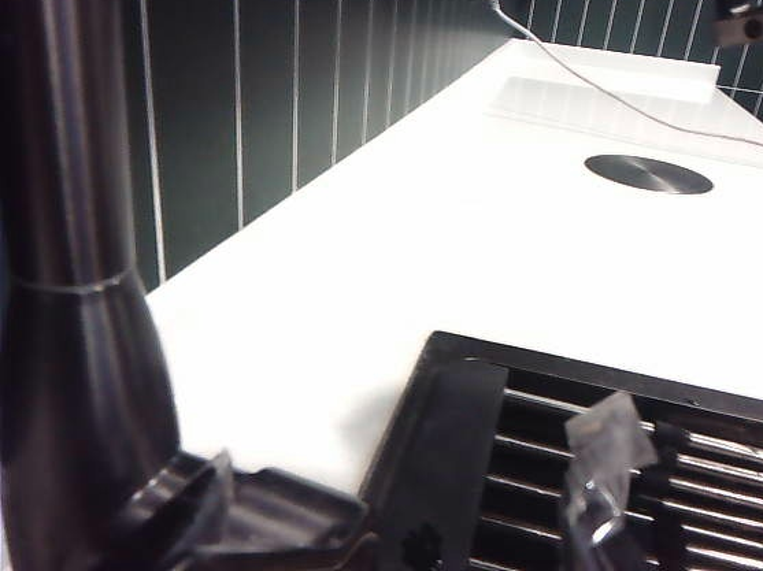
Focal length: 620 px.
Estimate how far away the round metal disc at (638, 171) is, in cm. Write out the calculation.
True size ~ 16.4 cm
Edge pixels: (587, 160), (711, 187)
Apparent size = sqrt((711 - 587)**2 + (187 - 160)**2) = 127 px
Depth = focal length * true size / apparent size = 620 * 16.4 / 127 = 80.1 cm
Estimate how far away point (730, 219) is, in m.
0.693
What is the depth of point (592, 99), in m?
1.329
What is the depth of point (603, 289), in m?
0.497
